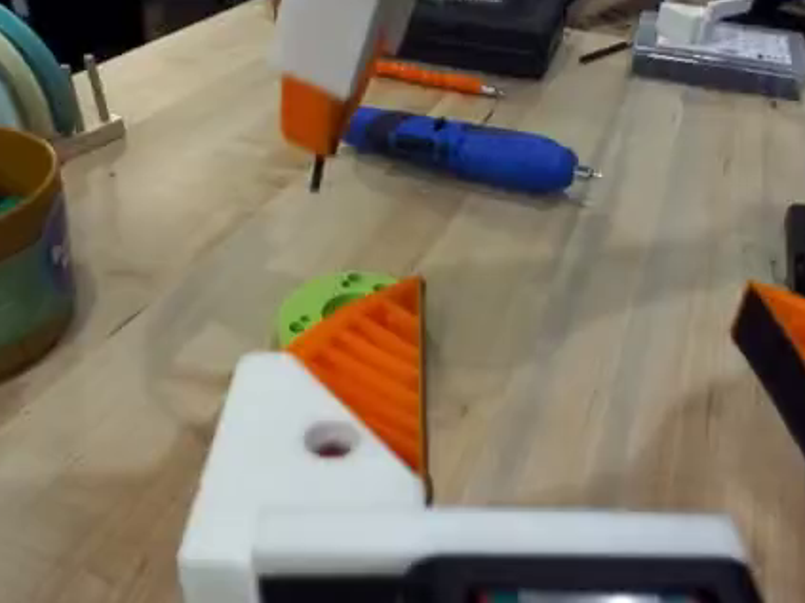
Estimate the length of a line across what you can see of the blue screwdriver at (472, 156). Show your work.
Physical span ≈ 4.3 cm
Opposite edges: (468, 179), (478, 127)
Span in pixels = √((478 − 468)² + (179 − 127)²) = 53 px
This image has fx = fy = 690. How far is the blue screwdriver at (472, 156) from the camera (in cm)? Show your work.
Depth = focal length × physical span / span in pixels = 690 × 4.3 / 53 = 56.0 cm
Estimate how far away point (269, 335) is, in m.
0.42
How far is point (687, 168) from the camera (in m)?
0.63
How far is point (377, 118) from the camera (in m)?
0.59
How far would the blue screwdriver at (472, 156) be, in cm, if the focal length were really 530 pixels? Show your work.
Depth = focal length × physical span / span in pixels = 530 × 4.3 / 53 = 43.0 cm
